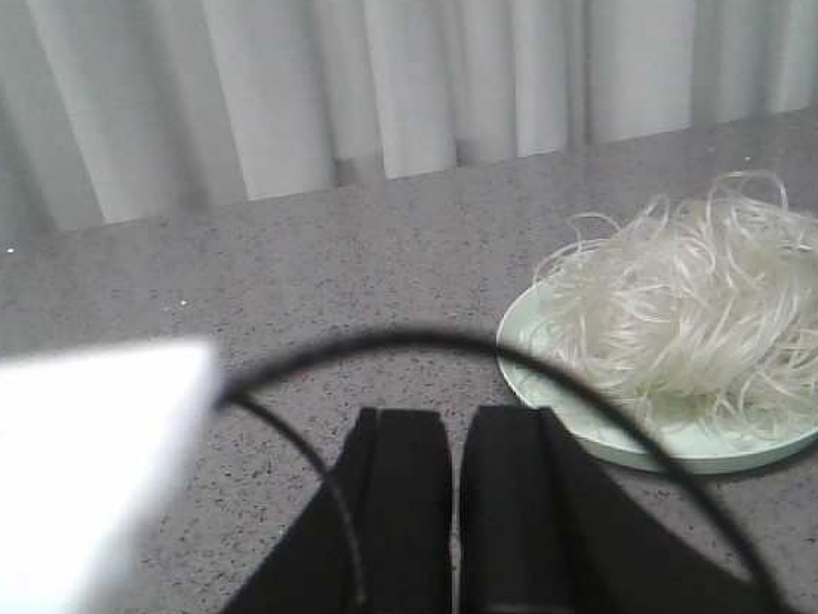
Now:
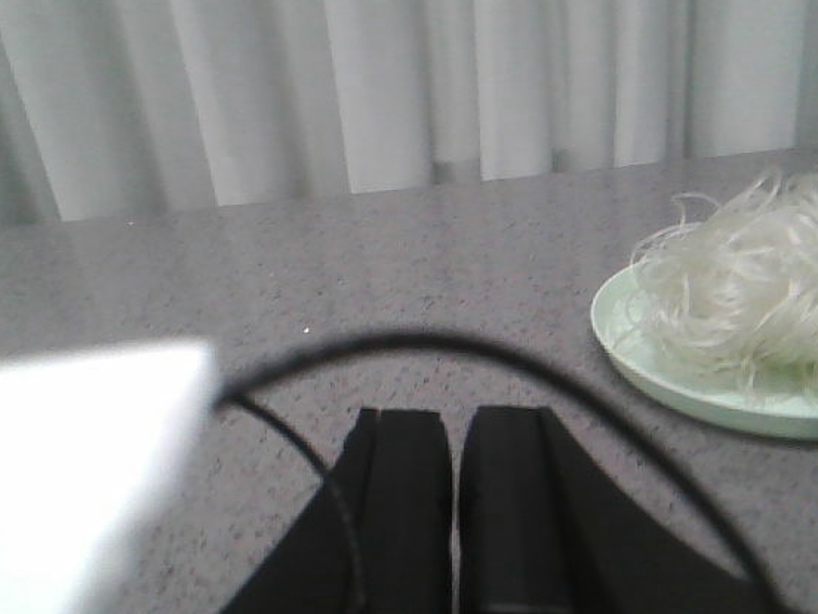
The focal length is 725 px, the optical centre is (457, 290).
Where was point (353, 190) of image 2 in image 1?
[251, 196]
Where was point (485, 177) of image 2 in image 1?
[388, 175]
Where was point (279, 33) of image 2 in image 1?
[154, 35]
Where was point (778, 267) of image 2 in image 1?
[669, 305]
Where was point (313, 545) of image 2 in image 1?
on the gripper
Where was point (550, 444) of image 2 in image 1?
on the gripper
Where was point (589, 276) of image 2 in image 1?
[495, 291]
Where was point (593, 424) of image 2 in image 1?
hidden
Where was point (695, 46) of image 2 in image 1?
[590, 31]
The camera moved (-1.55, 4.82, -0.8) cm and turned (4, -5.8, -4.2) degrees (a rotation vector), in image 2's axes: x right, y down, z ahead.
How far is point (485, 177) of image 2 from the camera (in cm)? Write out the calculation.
Match in image 1: (388, 175)
Lens distortion: small
Without the rotation = (388, 175) rotated by (-4, 5.8, 4.2) degrees = (468, 225)
Shift in y = 225 - 177 = 48 px
Pixels from centre = 225 - 290 = -65 px
Depth = (focal length * move down - pixels from centre * move ahead) / shift = (725 * 4.82 - (-65) * (-0.8)) / 48 = (3494.5 - 52) / 48 = 3442.5 / 48 = 71.7 cm
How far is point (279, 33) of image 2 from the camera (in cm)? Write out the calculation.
Match in image 1: (154, 35)
Lens distortion: small
Without the rotation = (154, 35) rotated by (-4, 5.8, 4.2) degrees = (259, 81)
Shift in y = 81 - 33 = 48 px
Pixels from centre = 81 - 290 = -209 px
Depth = (focal length * move down - pixels from centre * move ahead) / shift = (725 * 4.82 - (-209) * (-0.8)) / 48 = (3494.5 - 167.2) / 48 = 3327.3 / 48 = 69.3 cm
